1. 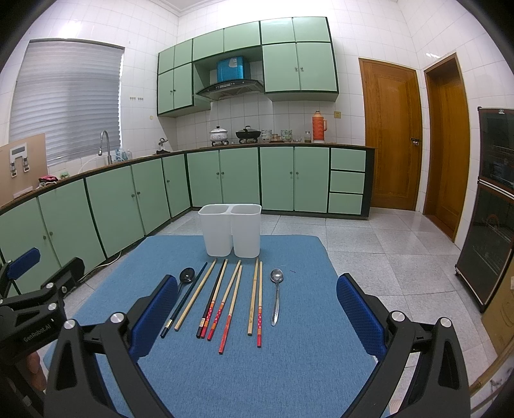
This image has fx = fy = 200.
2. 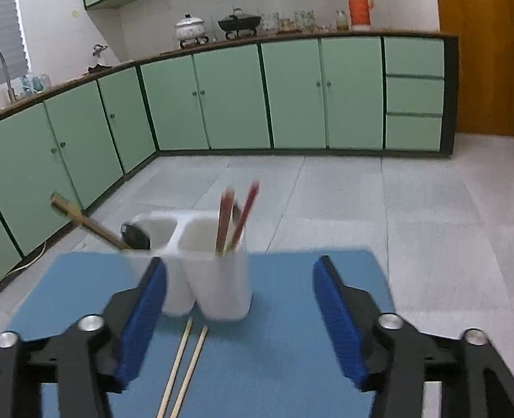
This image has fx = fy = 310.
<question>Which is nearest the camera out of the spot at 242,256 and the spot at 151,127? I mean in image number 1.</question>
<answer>spot at 242,256</answer>
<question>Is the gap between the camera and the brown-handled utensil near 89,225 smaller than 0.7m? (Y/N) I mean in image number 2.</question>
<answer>Y.</answer>
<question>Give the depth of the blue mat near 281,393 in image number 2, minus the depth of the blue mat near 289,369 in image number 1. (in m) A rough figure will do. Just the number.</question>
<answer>0.07</answer>
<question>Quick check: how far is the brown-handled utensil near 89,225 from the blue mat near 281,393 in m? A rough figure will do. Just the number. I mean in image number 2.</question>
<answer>0.27</answer>
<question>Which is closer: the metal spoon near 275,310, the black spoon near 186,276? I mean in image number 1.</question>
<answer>metal spoon</answer>
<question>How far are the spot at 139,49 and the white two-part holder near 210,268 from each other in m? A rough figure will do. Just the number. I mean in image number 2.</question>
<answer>2.78</answer>
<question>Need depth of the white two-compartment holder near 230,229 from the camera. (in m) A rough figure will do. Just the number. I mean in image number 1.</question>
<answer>0.47</answer>
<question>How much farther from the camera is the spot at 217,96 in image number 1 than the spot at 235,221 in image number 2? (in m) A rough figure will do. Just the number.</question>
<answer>1.92</answer>
